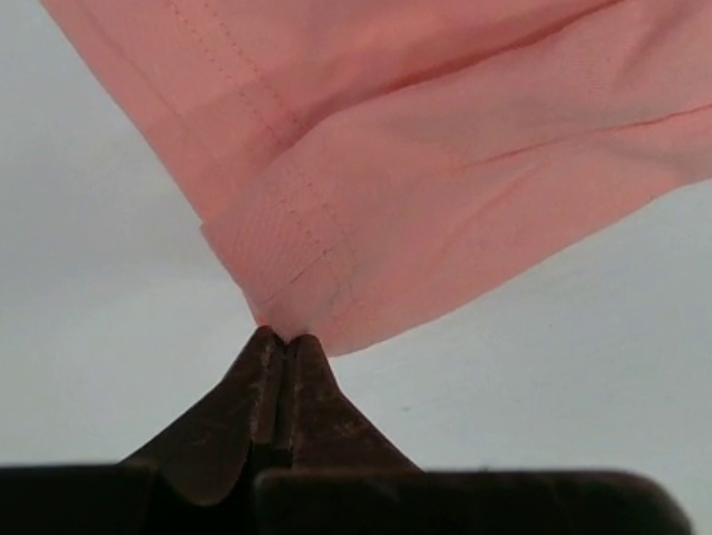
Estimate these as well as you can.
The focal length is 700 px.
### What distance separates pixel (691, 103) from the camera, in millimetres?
160

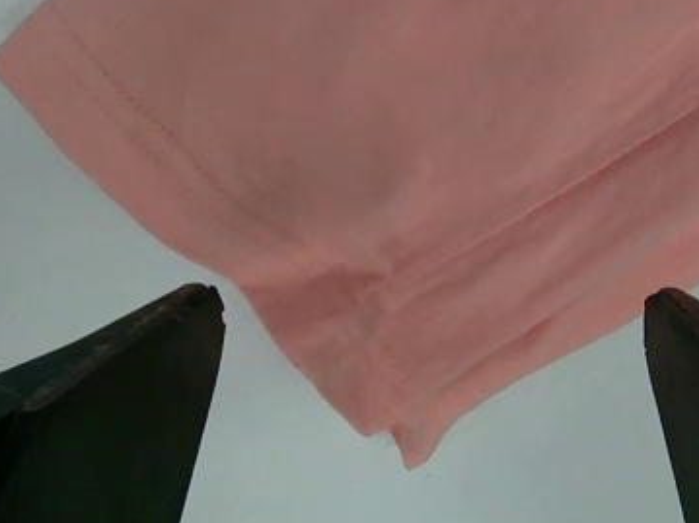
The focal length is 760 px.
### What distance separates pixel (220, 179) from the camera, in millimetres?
215

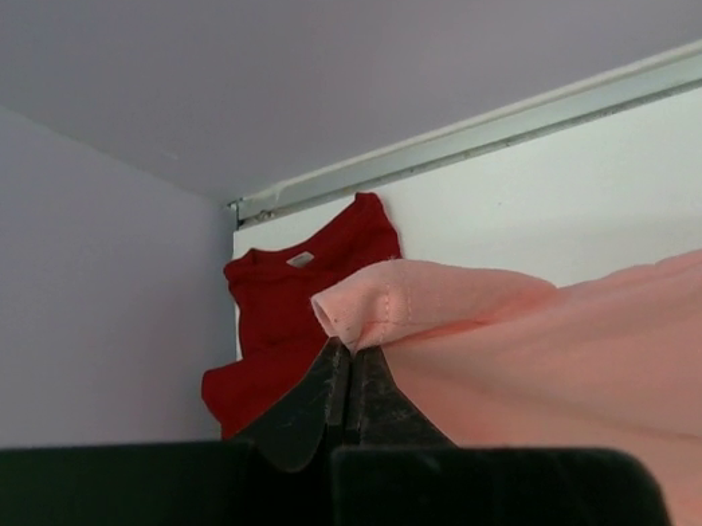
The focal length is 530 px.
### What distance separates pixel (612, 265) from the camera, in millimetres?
397

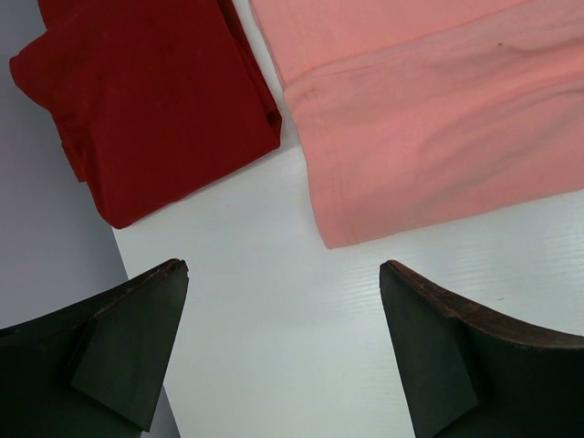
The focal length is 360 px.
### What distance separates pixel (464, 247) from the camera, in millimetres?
260

